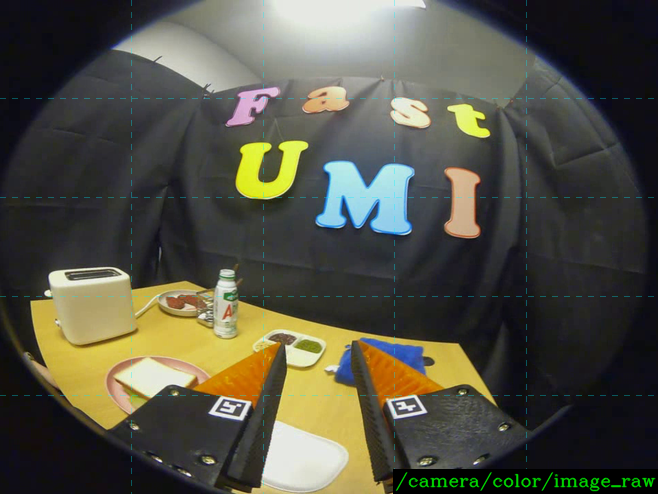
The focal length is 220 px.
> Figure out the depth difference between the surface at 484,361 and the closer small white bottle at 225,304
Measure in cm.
17.2
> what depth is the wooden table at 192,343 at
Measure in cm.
39.7
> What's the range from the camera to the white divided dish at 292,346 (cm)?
47.0
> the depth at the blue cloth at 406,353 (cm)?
40.0
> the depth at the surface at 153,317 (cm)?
43.6
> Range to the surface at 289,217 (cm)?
78.2
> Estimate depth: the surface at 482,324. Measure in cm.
64.8
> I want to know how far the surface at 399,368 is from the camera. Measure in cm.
10.0
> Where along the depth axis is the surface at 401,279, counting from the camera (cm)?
70.3
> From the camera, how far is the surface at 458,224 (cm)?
66.2
